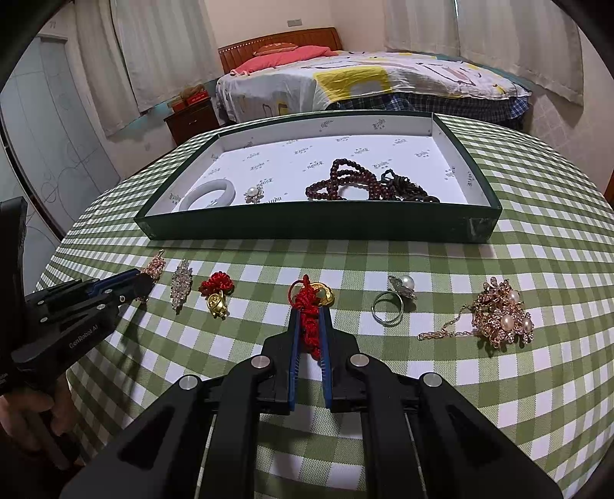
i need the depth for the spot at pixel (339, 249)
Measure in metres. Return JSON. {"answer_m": 0.167}
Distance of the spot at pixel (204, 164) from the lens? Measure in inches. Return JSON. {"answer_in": 12.1}
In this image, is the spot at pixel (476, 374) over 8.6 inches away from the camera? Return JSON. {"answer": false}
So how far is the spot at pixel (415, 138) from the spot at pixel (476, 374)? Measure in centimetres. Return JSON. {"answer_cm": 28.4}
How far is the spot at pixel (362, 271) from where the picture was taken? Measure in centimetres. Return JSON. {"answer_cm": 15.1}
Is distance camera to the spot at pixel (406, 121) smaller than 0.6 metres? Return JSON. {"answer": true}
